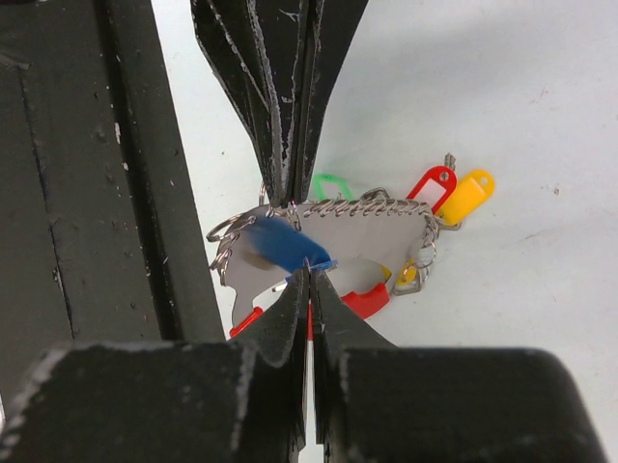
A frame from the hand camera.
Quick one: depth of pixel x=274, y=163? In centimetres, please. Leave out the unit. Answer: 13.6
Please tell me the depth of pixel x=324, y=183 as seen from the camera. In centimetres, please. Leave out the unit. Answer: 26.2
What's the as-the-crow-flies distance from pixel x=324, y=183 to pixel x=430, y=133? In centimetres, please. Leave out the unit. Answer: 8.2
Under 40 cm from the camera, pixel x=357, y=187? Answer: Yes.
Find out if pixel x=162, y=231 is farther than 10 cm from the camera Answer: Yes.
